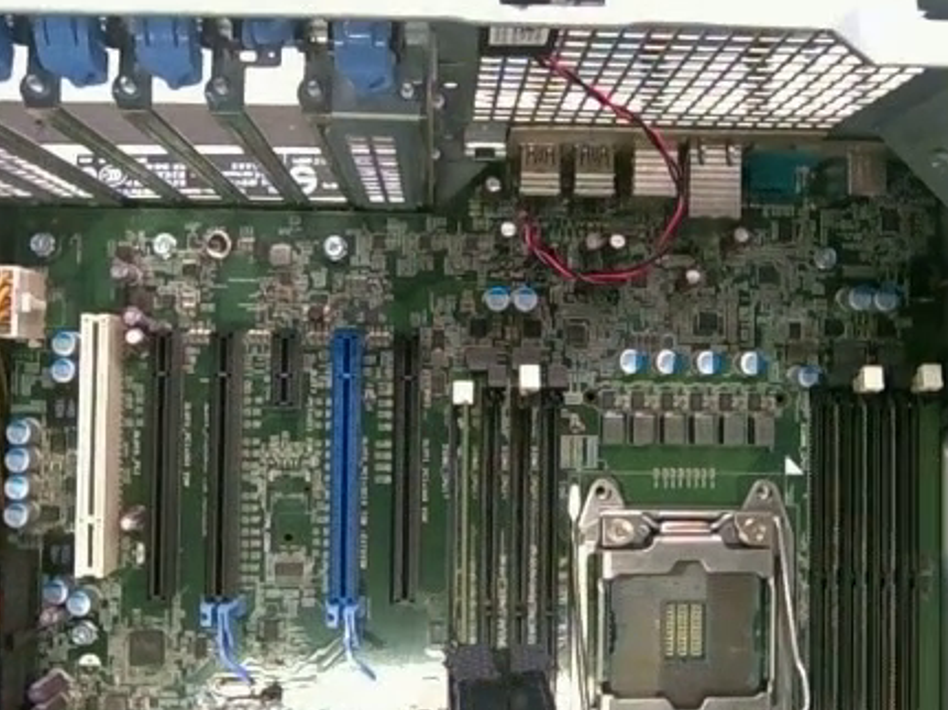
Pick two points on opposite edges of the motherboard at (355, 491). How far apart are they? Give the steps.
Actual size ≈ 27.9 cm
Edges: (12, 524), (818, 448)
Apparent size = √((818 - 12)² + (524 - 448)²) = 810 px
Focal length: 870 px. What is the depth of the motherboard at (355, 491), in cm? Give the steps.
Depth = focal length · actual size / apparent size = 870 · 27.9 / 810 = 30.0 cm
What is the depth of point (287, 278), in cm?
30.4
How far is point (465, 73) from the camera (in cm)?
22.4
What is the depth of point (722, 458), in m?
0.305
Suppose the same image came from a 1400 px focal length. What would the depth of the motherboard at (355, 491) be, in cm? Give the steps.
Depth = focal length · actual size / apparent size = 1400 · 27.9 / 810 = 48.2 cm
